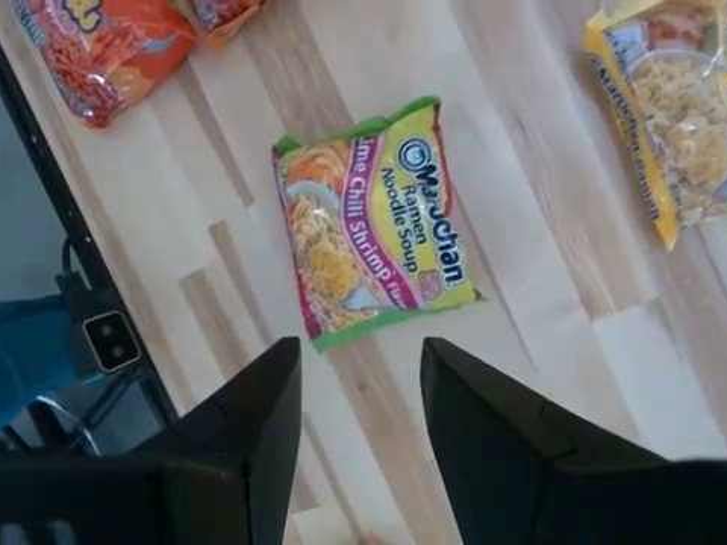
fingertips to the green packet located at (x=364, y=180) along approach axis: 21 centimetres
